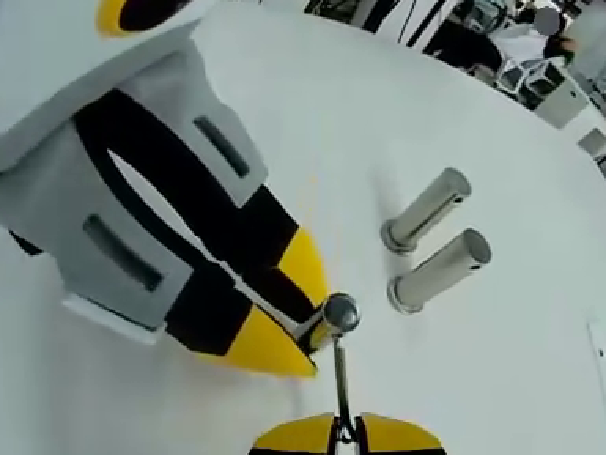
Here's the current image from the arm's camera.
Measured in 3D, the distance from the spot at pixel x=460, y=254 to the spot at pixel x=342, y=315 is 7.7 centimeters.
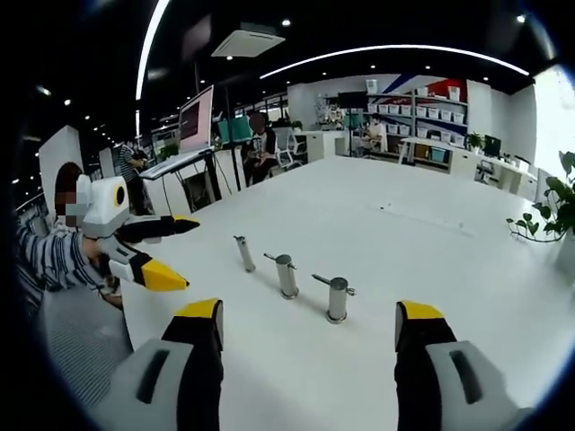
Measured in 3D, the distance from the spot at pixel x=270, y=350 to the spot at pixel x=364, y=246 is 24.1 centimeters.
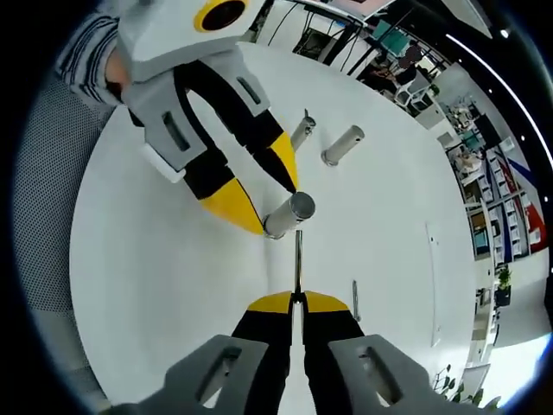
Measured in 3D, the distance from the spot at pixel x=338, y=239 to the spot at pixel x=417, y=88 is 260.9 centimeters.
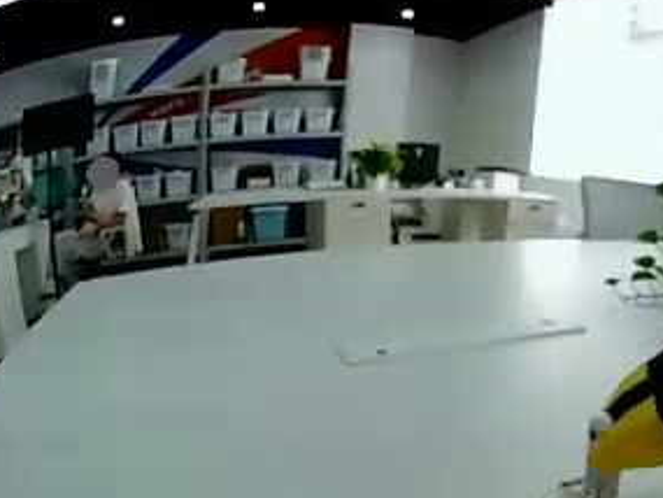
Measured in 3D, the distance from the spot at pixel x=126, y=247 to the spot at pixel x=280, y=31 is 308.7 centimeters.
